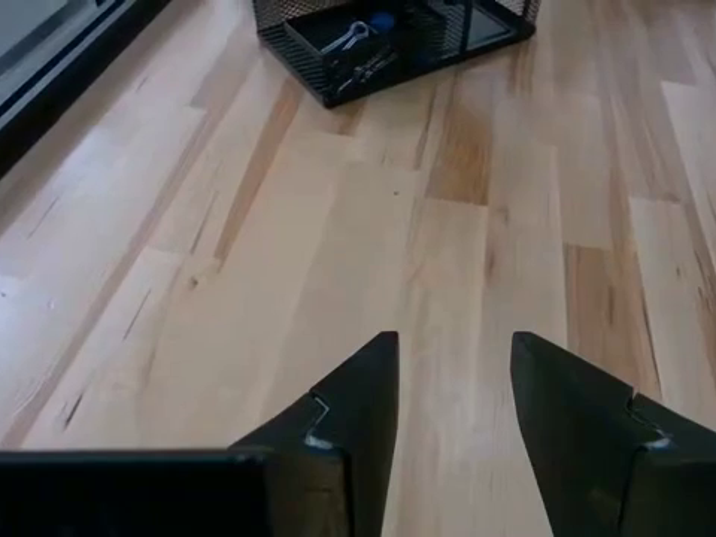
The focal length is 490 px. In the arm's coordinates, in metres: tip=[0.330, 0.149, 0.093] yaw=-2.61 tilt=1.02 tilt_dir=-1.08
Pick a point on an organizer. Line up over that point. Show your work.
Organizer: at (439, 32)
Going straight down, the gripper lands at: (429, 486)
Error right in the picture: about 0.009 m
Error up in the picture: about 0.316 m
Picture right, in the arm's axes = (cos(yaw), sin(yaw)) = (cos(-2.61), sin(-2.61)) = (-0.862, -0.507)
Picture up, in the arm's axes = (-sin(yaw), cos(yaw)) = (0.507, -0.862)
Move = error right * picture right + error up * picture up = 0.009 * (-0.862, -0.507) + 0.316 * (0.507, -0.862) = (0.152, -0.277) m
Target = tip + move = (0.330, 0.149) + (0.152, -0.277) = (0.482, -0.128) m
Length of the move = sqrt(0.152^2 + (-0.277)^2) = 0.316 m
Lined up already (within 0.02 m)? 0.316 >= 0.02, so no
